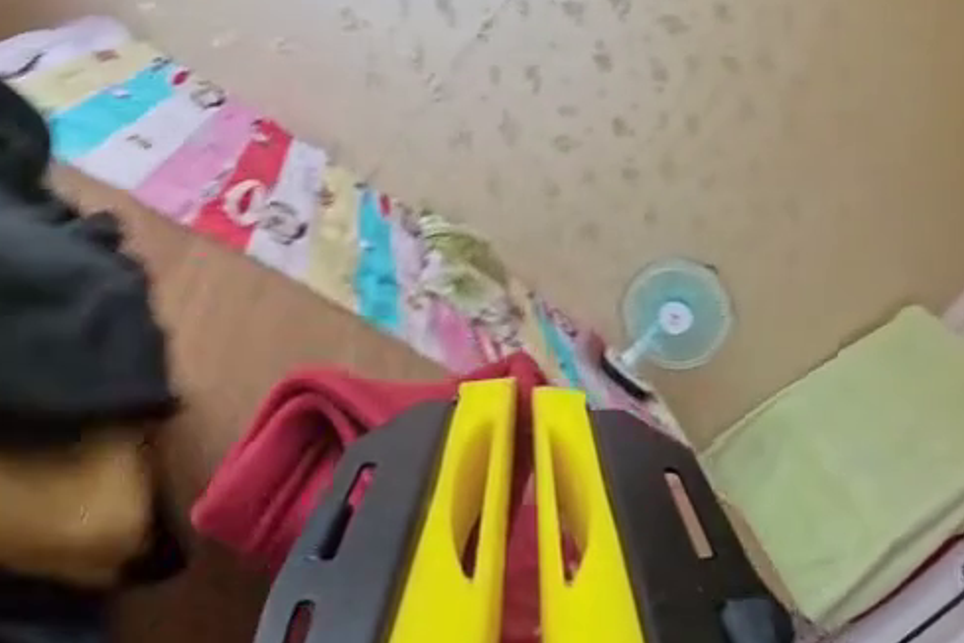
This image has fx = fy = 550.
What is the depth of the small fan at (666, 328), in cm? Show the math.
Physical span ~ 34.5 cm
Edges: (637, 274), (687, 368)
Span in the image = sqrt((687 - 637)**2 + (368 - 274)**2) = 106 px
Depth = focal length * physical span / span in the image = 550 * 34.5 / 106 = 179.0 cm
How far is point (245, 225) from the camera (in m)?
0.893
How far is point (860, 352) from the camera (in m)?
2.339
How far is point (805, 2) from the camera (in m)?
1.481
